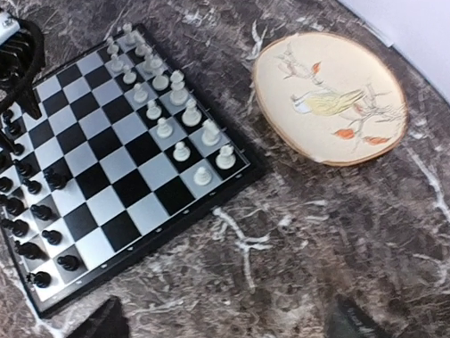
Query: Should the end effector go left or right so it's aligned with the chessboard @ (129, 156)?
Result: left
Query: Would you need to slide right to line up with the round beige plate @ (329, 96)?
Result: yep
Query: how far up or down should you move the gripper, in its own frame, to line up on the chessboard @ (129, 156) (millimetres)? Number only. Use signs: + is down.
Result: 44
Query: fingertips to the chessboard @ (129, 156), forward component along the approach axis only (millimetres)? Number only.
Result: 220
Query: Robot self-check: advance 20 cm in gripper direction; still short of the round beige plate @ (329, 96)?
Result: yep
